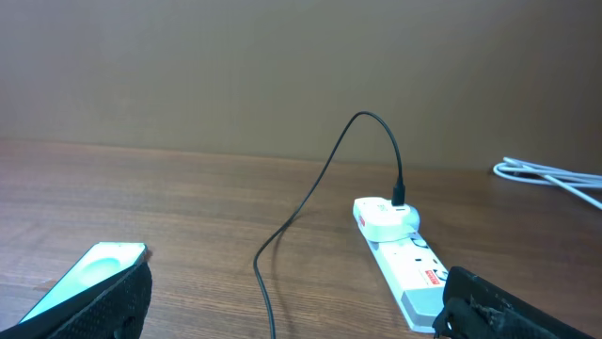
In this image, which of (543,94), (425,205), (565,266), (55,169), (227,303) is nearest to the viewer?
(227,303)

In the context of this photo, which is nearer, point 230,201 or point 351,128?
point 230,201

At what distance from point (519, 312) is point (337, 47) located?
0.534 m

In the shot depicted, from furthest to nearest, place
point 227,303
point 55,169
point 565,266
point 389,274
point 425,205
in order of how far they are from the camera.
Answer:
1. point 55,169
2. point 425,205
3. point 565,266
4. point 389,274
5. point 227,303

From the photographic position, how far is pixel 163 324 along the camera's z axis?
284 millimetres

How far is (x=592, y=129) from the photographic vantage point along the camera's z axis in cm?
54.6

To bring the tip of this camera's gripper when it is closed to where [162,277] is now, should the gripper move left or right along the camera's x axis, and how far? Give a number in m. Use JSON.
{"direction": "left", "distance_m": 0.150}

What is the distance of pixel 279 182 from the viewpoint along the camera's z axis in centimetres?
54.7

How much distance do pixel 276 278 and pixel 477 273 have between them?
233mm

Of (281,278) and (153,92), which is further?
(153,92)

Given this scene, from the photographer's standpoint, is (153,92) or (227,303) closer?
(227,303)

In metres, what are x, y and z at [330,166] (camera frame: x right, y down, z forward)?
(0.065, -0.005, 0.613)

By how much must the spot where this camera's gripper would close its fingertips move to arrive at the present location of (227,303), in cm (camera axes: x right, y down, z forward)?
(-7.1, 10.2, 21.2)

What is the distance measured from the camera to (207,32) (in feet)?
1.818

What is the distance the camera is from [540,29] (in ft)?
1.607

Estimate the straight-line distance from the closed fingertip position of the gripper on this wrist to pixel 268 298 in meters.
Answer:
0.242

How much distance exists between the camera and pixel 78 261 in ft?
1.150

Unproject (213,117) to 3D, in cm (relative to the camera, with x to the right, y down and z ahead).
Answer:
(-17.2, -10.5, 62.5)

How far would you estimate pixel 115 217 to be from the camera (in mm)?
437

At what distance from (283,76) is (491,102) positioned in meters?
0.381

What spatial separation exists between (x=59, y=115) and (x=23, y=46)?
14.3 centimetres

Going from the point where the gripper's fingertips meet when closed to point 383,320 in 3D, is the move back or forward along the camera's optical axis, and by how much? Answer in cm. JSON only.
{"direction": "forward", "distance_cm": 19.8}

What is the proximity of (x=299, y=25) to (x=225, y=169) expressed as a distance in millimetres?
294

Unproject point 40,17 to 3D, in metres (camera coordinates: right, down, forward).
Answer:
(-0.493, -0.289, 0.579)

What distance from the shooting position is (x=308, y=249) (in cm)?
38.6

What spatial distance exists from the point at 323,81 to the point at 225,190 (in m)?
0.267

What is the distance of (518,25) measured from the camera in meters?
0.491
